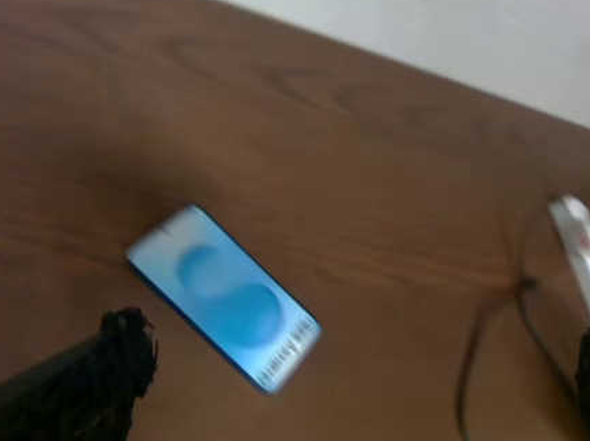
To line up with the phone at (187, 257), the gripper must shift left.
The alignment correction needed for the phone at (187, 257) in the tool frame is 14 cm left and 14 cm down.
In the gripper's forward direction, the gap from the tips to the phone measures 23 cm.
